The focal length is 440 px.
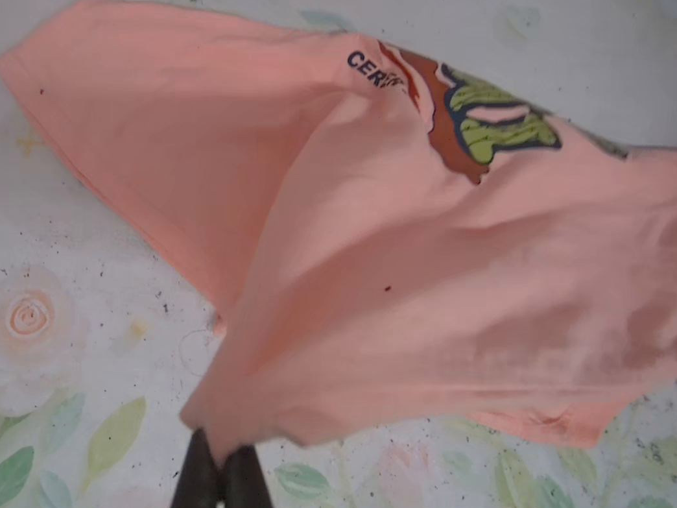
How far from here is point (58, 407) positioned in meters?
0.277

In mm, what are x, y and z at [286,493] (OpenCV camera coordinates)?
(-39, 150, 312)

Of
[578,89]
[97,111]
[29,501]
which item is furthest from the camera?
[578,89]

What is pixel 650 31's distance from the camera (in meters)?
0.487

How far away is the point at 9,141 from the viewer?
11.73 inches

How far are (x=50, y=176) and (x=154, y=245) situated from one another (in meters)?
0.102

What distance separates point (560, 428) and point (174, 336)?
277 millimetres

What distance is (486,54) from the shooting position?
17.14 inches

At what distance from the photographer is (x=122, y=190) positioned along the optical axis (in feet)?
1.042

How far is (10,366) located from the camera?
0.272 m

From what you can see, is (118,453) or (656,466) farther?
(656,466)

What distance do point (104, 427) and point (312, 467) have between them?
0.145 meters

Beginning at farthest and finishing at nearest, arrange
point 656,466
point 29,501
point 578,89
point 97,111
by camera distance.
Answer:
point 578,89, point 656,466, point 97,111, point 29,501

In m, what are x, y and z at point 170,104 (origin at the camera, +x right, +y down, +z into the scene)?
(-0.143, -0.119, 0.342)

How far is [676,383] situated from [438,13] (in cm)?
33.1

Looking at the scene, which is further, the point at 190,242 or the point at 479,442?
the point at 479,442

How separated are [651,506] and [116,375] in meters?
0.376

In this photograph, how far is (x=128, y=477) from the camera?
0.283 m

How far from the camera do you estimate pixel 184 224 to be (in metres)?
0.325

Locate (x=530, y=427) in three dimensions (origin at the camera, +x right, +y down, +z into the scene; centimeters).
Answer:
(12.4, 11.0, 36.3)

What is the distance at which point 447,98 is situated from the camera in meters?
0.371

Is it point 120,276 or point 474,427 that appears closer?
point 120,276

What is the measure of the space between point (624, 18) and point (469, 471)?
41.5 cm
